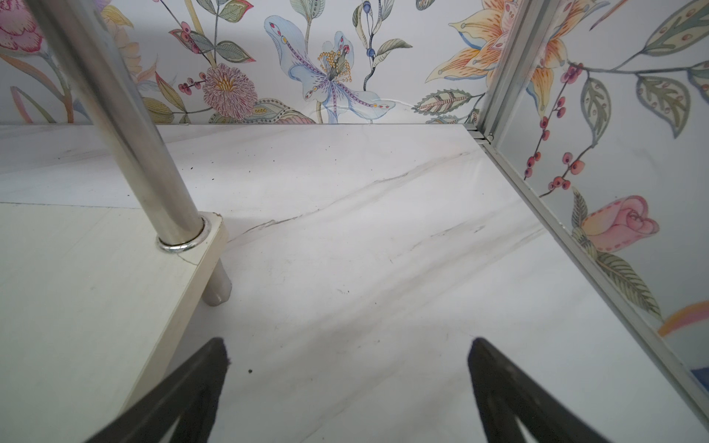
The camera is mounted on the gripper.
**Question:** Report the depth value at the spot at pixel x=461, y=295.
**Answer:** 20.5 cm.

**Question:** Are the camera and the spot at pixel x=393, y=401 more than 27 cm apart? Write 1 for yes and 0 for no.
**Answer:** 0

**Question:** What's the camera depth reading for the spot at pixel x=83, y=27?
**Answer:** 8.8 cm.

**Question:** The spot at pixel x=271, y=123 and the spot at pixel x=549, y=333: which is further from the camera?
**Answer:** The spot at pixel x=271, y=123.

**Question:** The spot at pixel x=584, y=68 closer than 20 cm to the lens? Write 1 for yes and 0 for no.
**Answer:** 0

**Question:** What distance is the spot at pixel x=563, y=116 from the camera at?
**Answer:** 32.7 cm.

